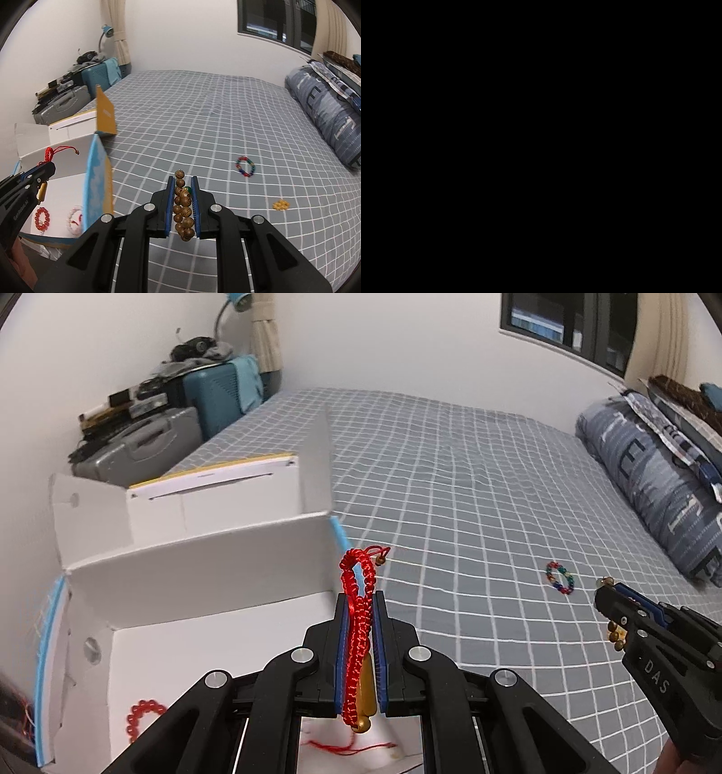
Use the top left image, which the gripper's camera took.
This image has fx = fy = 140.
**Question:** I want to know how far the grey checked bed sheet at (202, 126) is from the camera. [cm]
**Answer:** Approximately 52.3 cm.

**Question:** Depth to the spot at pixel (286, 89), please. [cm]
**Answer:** Approximately 85.7 cm.

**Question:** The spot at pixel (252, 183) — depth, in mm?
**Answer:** Approximately 312 mm.

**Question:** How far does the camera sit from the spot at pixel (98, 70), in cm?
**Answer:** Approximately 80.4 cm.

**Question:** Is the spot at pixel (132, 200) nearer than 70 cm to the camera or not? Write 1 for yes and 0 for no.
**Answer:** 1

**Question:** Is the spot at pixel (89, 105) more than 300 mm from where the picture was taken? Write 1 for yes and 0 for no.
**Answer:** 1

